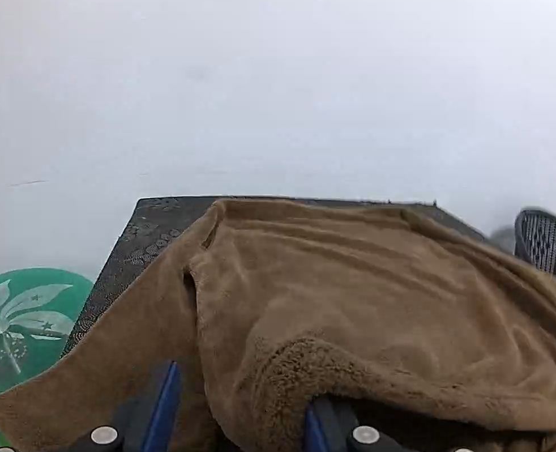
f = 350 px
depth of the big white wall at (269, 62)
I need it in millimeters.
705 mm.
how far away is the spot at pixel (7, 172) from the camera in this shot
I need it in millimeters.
689 mm.
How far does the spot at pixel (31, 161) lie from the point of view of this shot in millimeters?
694 mm.
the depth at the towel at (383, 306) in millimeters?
347 mm.
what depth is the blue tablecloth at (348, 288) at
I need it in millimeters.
Not found.
